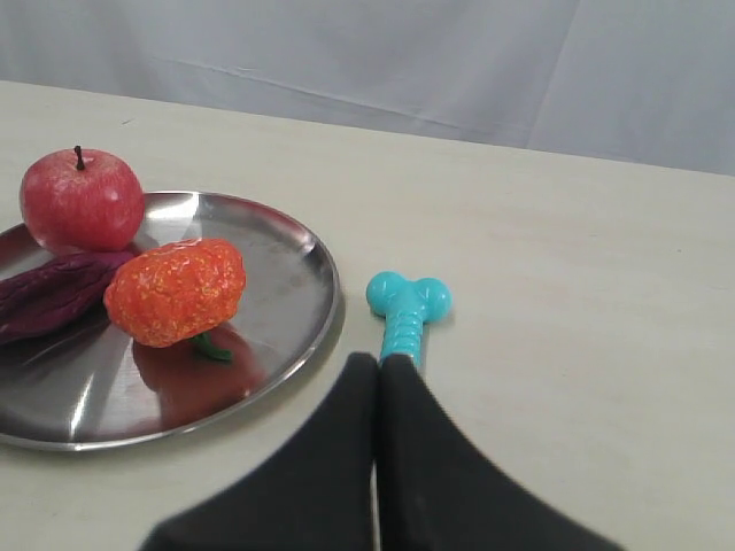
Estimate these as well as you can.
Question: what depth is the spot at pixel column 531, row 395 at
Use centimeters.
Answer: 35.5 cm

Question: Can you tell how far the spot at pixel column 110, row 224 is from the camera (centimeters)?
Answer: 40.6 cm

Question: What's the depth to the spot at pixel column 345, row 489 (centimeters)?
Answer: 6.7 cm

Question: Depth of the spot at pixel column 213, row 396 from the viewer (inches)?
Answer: 13.1 in

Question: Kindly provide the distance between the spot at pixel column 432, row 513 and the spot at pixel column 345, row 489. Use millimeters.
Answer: 11 mm

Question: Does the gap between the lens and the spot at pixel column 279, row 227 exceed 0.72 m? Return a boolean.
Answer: False

